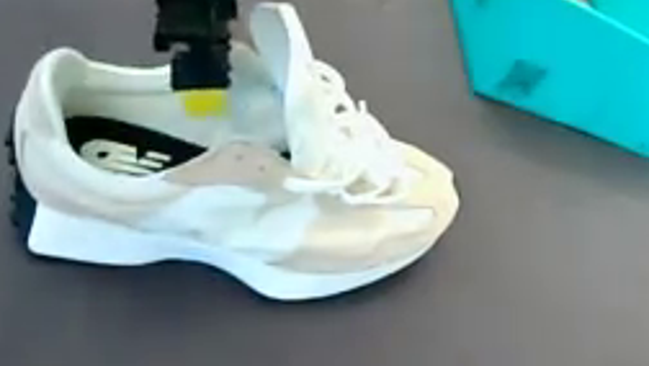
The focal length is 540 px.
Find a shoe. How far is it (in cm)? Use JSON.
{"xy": [287, 189], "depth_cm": 28.2}
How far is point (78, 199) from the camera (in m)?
0.279
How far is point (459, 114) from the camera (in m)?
0.487
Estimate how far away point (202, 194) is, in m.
0.273
